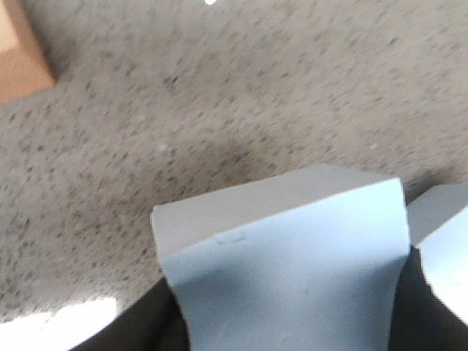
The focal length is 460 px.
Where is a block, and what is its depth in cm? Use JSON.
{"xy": [283, 264], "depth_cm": 10.8}
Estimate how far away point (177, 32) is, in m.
0.242
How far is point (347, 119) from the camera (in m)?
0.269
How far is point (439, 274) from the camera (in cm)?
21.8
